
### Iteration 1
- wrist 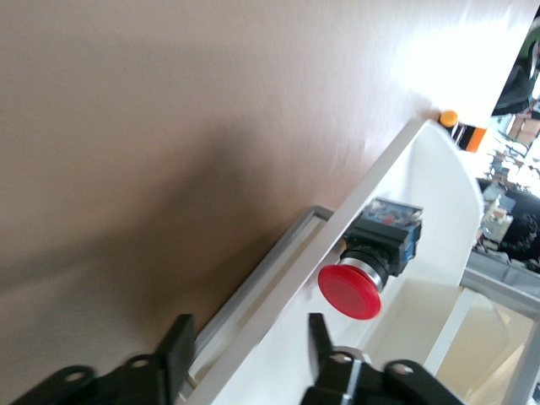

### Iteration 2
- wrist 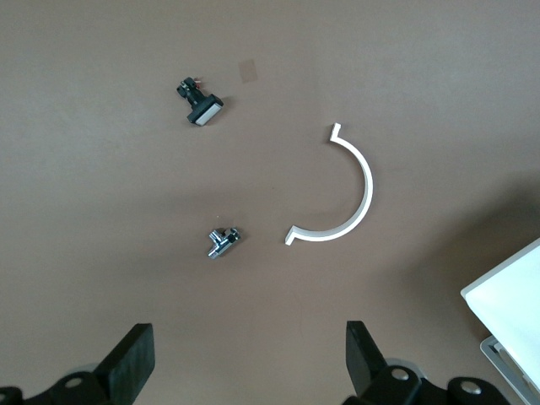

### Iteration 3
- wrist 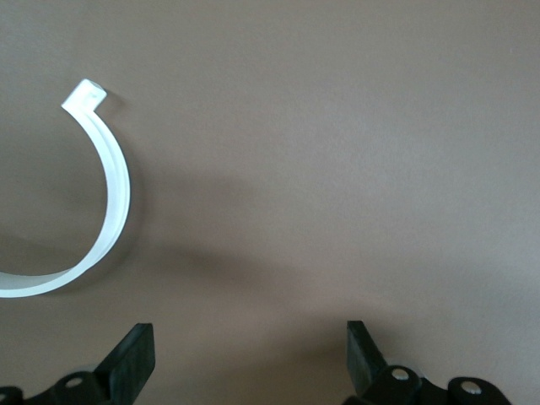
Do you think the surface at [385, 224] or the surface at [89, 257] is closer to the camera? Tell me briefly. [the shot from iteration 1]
The surface at [385, 224] is closer.
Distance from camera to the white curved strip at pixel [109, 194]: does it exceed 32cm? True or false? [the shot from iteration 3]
False
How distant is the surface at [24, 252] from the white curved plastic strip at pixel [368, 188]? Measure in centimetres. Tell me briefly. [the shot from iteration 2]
About 58.7cm apart.
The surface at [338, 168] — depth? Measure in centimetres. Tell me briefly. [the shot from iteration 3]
I'd estimate 26.7cm.
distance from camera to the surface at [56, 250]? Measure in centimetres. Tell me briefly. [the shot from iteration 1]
I'd say 22.1cm.
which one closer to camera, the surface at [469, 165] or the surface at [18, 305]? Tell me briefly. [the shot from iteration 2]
The surface at [469, 165] is nearer.
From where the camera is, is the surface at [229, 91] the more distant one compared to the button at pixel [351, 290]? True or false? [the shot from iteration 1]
True
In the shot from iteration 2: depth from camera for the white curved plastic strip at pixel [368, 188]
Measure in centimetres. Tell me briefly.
I'd estimate 47.3cm.
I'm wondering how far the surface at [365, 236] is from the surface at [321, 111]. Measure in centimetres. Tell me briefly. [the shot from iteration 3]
approx 11.0cm
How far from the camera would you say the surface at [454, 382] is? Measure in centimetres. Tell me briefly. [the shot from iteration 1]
About 40.9cm from the camera.
